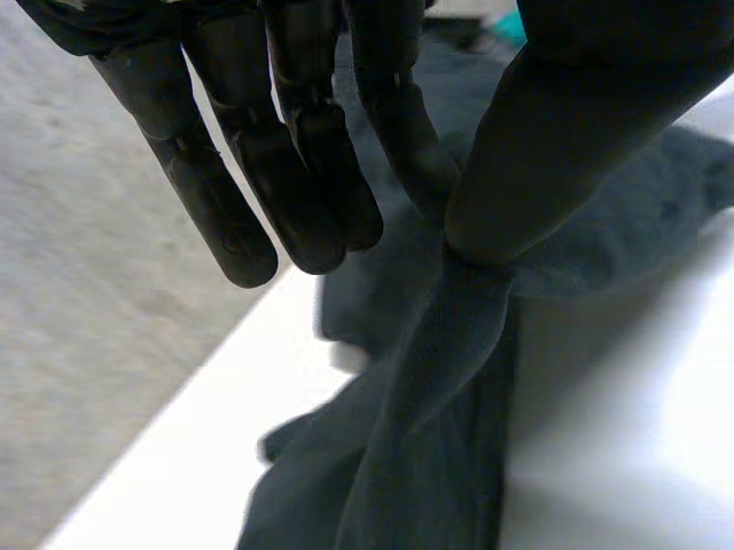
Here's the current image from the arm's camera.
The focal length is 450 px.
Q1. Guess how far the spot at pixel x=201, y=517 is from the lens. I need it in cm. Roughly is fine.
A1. The camera is 35 centimeters from the spot at pixel x=201, y=517.

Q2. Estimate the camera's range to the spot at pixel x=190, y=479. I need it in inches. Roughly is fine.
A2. 16 inches from the camera.

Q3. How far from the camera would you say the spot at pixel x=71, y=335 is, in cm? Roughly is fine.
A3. The spot at pixel x=71, y=335 sits about 55 centimeters away.

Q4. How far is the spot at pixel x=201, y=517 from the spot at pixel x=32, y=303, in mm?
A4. About 363 millimeters.

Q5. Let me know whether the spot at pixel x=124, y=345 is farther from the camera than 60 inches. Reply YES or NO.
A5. NO

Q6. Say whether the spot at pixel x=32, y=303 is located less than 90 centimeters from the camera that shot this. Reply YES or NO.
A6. YES

